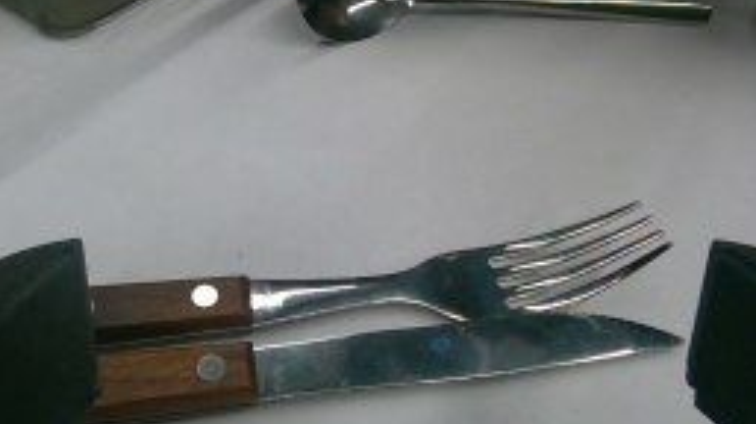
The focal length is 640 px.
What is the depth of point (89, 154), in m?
0.182
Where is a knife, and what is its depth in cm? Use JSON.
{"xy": [169, 381], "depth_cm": 13.1}
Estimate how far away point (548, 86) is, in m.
0.230
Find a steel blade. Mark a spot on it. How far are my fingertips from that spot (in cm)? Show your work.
Where the fingertips would meet: pixel (387, 263), depth ≈ 11.4 cm
Steel blade: pixel (528, 343), depth ≈ 15.4 cm
Forward = object depth − fingertip depth = 15.4 − 11.4 = 4.0 cm
Right of the fingertips ≈ 3.8 cm
Down from the fingertips ≈ 2.2 cm
Total distance = √(forward² + right² + down²) = √(4.0² + 3.8² + 2.2²) = 5.9 cm
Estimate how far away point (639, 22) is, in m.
0.266
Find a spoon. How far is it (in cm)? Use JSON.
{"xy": [351, 13], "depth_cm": 22.6}
